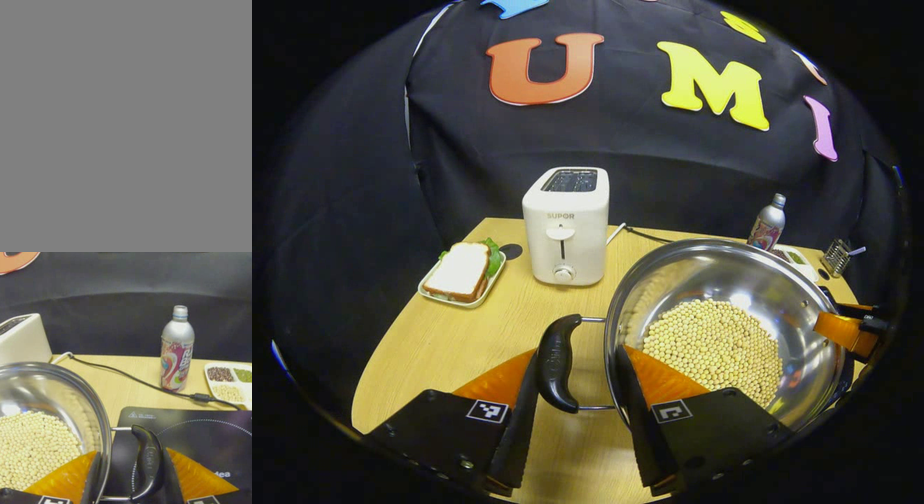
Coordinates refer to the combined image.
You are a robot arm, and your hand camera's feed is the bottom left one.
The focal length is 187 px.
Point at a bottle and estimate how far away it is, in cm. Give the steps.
Position in the image: (176, 349)
Edge pixels: (160, 347), (193, 350)
Size in the image = sqrt((193 - 160)^2 + (350 - 347)^2) = 33 px
Physical size ≈ 6.5 cm
Depth = focal length * physical size / size in the image = 187 * 6.5 / 33 = 36.8 cm
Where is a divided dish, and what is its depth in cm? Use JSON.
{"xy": [238, 377], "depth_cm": 41.5}
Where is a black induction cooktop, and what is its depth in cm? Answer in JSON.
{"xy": [219, 445], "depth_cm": 22.5}
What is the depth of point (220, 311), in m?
0.518
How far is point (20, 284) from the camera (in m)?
0.501
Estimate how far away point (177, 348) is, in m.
0.342
